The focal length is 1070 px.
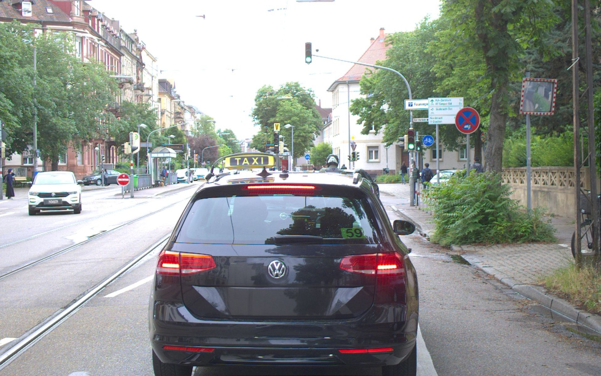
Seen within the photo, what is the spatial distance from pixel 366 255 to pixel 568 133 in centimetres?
2487

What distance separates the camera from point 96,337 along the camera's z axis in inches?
382

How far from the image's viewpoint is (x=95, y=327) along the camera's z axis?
10289 mm

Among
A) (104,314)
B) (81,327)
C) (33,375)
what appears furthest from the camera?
(104,314)

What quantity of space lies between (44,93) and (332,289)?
2776 inches

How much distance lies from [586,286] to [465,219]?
988cm

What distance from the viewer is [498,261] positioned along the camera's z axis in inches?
734

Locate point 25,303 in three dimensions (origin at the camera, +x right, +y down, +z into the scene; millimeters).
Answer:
(-3085, 1337, 12133)

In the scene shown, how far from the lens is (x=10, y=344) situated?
9.34 metres

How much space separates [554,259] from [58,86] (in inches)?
2362

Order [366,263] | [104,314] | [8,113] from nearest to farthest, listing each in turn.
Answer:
[366,263]
[104,314]
[8,113]

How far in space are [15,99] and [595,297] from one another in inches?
2214

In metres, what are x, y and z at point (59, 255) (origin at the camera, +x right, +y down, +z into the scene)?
(-4.19, 1.24, 18.79)

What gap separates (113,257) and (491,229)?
25.2 ft

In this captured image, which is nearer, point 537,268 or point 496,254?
point 537,268

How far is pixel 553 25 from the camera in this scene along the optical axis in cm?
2446

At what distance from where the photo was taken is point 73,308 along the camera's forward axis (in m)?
11.8

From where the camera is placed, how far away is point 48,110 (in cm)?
7326

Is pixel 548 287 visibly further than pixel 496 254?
No

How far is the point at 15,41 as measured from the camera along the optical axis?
7065 cm

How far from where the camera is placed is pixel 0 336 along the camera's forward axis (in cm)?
985

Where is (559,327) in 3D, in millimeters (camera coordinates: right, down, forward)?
(2654, 1450, 10901)

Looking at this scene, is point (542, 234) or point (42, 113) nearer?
point (542, 234)
